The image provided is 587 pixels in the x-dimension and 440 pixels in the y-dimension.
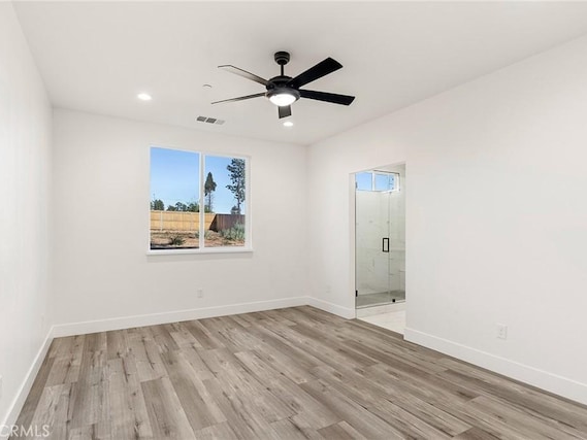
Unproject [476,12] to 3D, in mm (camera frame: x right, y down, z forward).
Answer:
(1258, -1429, 2363)

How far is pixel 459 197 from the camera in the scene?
356 centimetres

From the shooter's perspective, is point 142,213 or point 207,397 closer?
point 207,397

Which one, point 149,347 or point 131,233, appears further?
point 131,233

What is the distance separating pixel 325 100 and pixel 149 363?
120 inches

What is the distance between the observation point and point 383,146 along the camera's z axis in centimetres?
450

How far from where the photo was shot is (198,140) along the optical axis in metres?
5.13

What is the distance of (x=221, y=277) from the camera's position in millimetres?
5260

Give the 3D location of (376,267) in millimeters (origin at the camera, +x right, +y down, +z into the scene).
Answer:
(1380, 793, 5729)

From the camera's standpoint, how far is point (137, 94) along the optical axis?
3.76 m

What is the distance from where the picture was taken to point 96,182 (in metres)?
4.45

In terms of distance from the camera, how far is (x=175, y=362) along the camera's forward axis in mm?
3416

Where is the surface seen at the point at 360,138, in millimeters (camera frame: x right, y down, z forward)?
(956, -1161, 4884)

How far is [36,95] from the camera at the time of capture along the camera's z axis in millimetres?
3182

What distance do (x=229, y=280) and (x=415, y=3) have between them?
4265 millimetres

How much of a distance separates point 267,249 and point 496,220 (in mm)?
3417

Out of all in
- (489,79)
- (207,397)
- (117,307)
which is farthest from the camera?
(117,307)

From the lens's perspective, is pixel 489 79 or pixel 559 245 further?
pixel 489 79

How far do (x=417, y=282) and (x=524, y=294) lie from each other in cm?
115

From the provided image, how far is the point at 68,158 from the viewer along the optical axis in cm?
429

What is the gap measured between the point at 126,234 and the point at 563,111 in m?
4.91

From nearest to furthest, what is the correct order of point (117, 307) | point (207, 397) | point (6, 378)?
point (6, 378)
point (207, 397)
point (117, 307)

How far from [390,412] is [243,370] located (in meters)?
1.39
